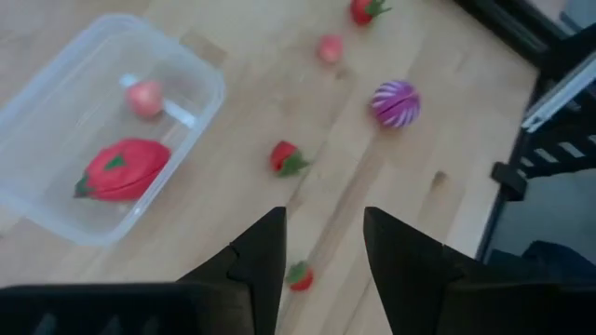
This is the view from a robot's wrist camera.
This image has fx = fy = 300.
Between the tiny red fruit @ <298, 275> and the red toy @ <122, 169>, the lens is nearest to the red toy.
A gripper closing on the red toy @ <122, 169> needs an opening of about 4.6 centimetres.
